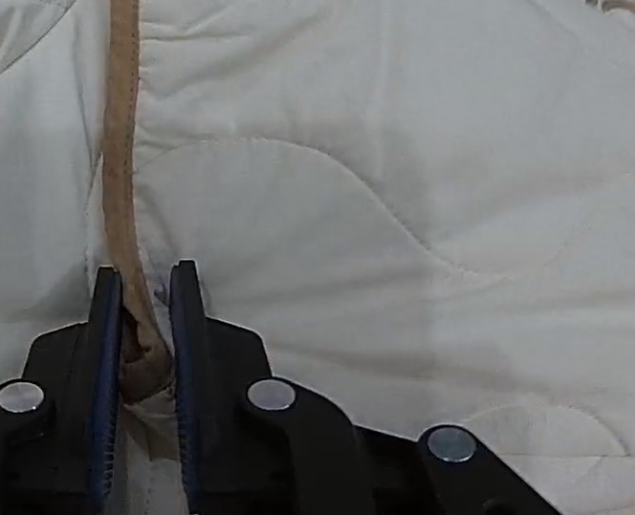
Compute the norm of the vector from point x=145, y=161 to point x=484, y=177. I need it in mm. Format: JSON Answer: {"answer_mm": 96}
For point x=135, y=186 and point x=484, y=177, which is farther from the camera? Format: JSON Answer: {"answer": "point x=484, y=177"}
What's the camera's distance to point x=208, y=364? I need it in mm. Format: JSON Answer: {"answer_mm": 88}
Depth estimate for point x=434, y=62, please. I need it in mm. Format: JSON Answer: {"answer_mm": 164}
Depth reading at point x=342, y=242? I need it in mm. Format: JSON Answer: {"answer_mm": 138}
